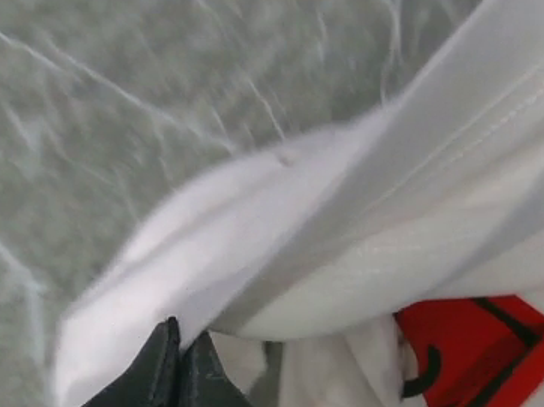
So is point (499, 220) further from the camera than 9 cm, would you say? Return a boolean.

True

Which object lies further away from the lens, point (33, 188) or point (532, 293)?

point (33, 188)

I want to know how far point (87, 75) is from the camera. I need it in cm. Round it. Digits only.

33

